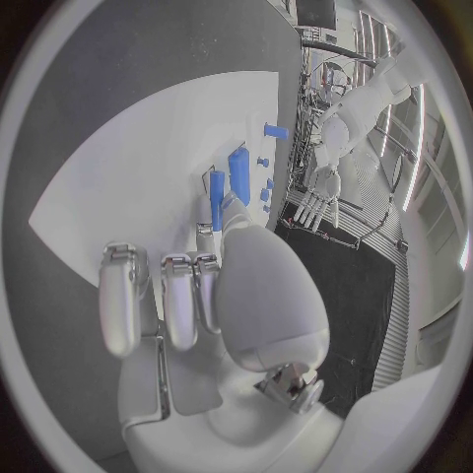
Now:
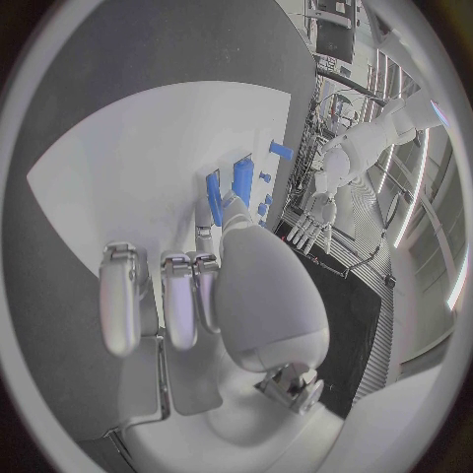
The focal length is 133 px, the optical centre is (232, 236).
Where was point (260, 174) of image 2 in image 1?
[258, 160]
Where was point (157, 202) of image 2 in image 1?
[157, 212]
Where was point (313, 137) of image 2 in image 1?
[308, 111]
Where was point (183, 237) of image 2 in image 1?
[188, 239]
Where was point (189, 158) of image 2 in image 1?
[182, 161]
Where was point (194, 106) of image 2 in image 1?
[179, 109]
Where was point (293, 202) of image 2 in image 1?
[296, 181]
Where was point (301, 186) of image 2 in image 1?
[302, 163]
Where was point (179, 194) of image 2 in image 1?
[178, 199]
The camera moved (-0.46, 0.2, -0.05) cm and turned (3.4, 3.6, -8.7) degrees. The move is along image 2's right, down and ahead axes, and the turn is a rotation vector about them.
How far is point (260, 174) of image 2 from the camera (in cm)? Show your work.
In image 1: (258, 160)
Lens distortion: too large to triangulate
Estimated depth ~ 23.7 cm
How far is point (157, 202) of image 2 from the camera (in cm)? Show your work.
In image 1: (157, 212)
Lens distortion: too large to triangulate
Estimated depth ~ 9.7 cm
